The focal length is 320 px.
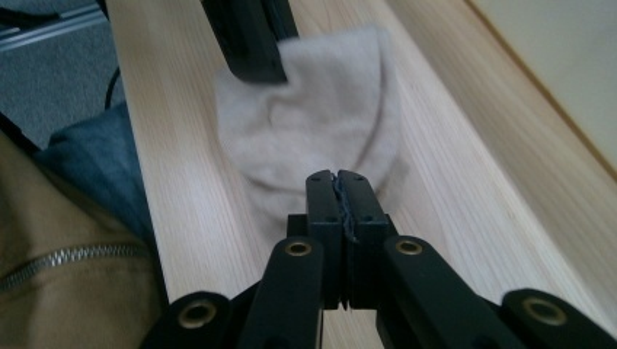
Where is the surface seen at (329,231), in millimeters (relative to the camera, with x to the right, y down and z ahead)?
(5, 12, 68)

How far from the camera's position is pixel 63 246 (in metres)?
0.175

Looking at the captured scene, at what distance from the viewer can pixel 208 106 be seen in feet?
0.589

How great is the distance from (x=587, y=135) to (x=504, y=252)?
0.073m

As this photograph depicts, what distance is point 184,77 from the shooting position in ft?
0.617

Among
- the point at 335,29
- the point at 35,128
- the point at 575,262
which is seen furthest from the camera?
the point at 35,128

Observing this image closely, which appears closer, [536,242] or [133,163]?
[536,242]

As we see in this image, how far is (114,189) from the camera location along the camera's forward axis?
0.249 m

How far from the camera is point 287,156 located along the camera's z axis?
15.6 centimetres

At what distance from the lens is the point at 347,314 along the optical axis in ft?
0.449

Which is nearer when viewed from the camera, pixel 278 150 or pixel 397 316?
pixel 397 316

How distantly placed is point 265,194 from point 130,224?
0.481 feet

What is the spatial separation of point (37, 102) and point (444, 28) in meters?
1.150

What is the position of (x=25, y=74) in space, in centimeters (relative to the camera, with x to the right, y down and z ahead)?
(-86.3, -30.3, 96.0)

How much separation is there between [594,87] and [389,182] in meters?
0.099

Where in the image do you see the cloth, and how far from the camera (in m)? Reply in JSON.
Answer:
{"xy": [320, 131], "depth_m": 0.160}

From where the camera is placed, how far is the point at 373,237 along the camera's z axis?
67 mm

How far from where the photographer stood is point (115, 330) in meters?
0.163
